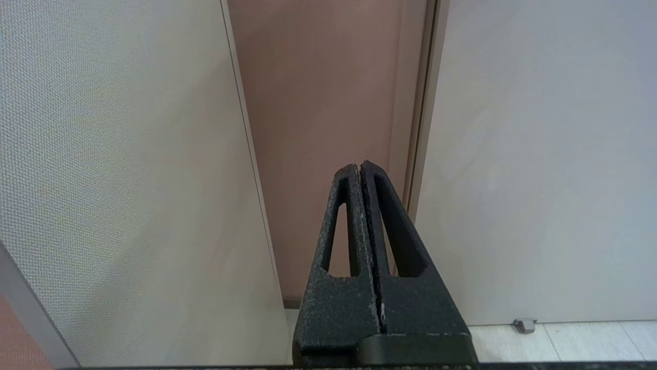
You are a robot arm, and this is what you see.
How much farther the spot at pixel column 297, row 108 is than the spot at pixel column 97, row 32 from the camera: 40.9 cm.
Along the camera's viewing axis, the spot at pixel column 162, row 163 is 30.1 cm out.
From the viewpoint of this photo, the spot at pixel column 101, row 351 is 22.1 cm away.
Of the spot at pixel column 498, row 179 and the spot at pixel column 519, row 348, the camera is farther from the spot at pixel column 519, row 348.
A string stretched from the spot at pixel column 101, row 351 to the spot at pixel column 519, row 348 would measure 89.5 cm.
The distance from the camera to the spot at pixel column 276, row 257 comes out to 87.3 cm.
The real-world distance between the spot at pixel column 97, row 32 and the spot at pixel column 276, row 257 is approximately 71.2 cm.
